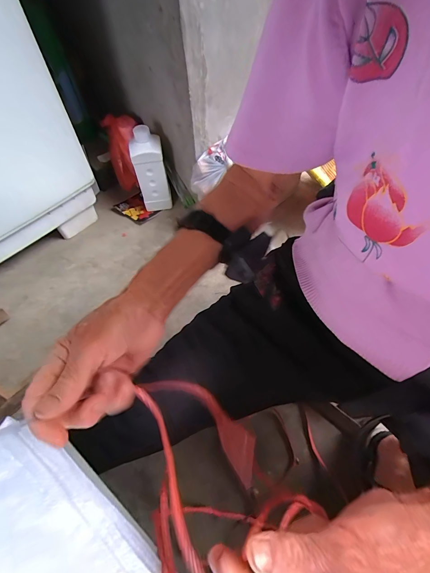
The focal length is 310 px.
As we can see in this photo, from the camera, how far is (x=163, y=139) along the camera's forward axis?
72.4cm

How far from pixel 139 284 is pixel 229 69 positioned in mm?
570

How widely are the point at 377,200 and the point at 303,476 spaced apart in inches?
18.85

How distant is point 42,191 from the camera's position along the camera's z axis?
0.708 m

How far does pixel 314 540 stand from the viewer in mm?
175

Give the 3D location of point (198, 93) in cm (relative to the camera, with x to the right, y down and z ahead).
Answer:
(-3.3, -37.7, 58.8)

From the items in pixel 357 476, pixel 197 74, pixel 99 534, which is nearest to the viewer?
pixel 99 534

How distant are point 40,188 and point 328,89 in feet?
2.276

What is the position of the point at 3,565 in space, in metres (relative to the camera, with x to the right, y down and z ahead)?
(-0.189, 0.249, 0.281)

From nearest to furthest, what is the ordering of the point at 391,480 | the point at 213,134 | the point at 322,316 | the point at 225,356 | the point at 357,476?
the point at 322,316, the point at 225,356, the point at 391,480, the point at 357,476, the point at 213,134

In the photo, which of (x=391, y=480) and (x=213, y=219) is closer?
(x=213, y=219)

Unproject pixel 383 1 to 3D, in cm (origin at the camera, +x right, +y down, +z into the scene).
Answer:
(9.0, -15.3, 15.9)

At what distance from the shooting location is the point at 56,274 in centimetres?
74.2

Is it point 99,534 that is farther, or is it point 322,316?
point 322,316

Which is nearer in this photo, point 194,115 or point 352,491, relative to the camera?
point 352,491

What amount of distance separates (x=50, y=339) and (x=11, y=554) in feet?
1.424

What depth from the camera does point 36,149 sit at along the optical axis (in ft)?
2.053

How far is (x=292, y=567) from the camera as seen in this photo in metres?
0.168

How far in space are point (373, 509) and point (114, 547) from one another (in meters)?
0.218

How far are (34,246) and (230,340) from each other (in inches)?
24.04

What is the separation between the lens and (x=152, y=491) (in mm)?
533

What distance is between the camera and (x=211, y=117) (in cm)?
64.5

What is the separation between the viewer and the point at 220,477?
1.680 ft
